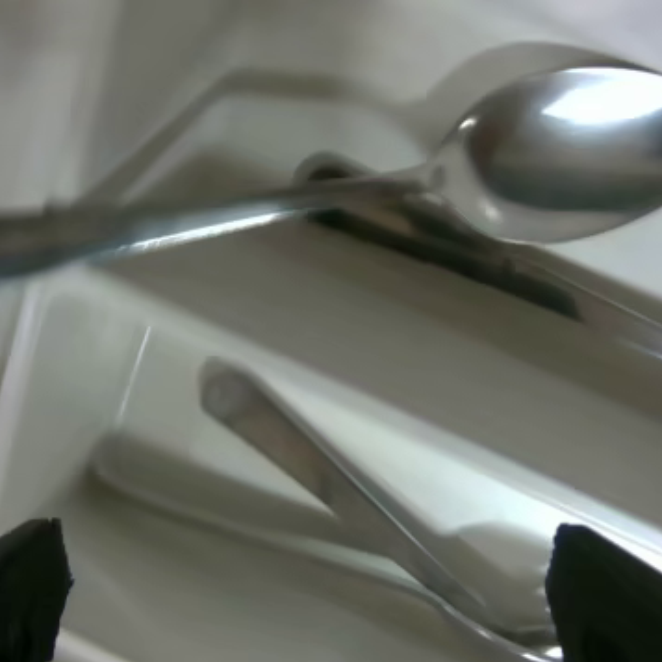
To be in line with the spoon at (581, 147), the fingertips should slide 69 mm right.
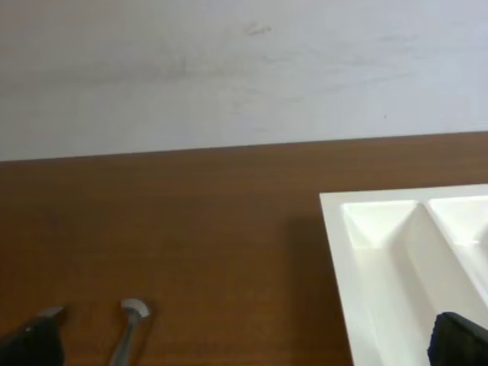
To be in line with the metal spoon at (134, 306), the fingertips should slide 99 mm left.
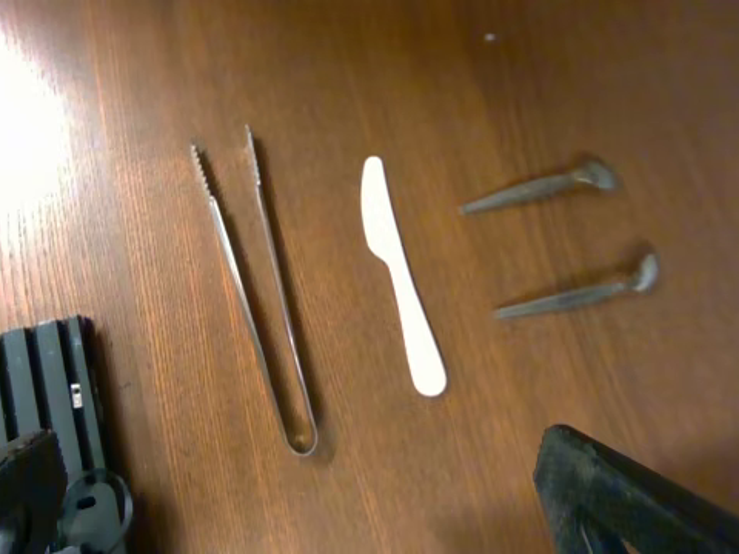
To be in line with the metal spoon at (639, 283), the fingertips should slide 246 mm right.
